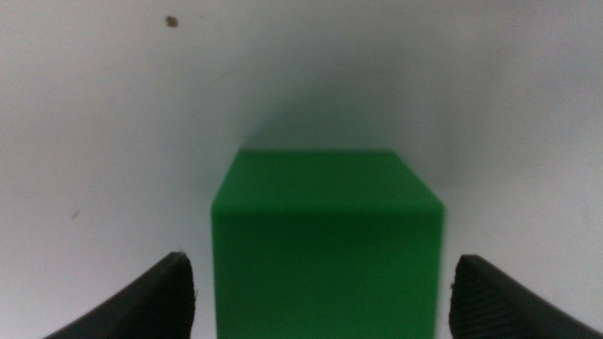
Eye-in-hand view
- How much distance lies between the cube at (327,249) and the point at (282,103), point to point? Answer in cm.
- Roughly 5.8 centimeters.
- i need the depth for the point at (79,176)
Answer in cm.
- The camera is 15.0 centimeters from the point at (79,176).
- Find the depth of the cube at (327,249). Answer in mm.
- Looks like 107 millimeters.
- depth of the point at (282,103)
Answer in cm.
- Looks like 14.5 centimeters.
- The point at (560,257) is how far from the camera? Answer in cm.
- Around 16.3 centimeters.
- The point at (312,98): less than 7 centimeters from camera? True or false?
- false
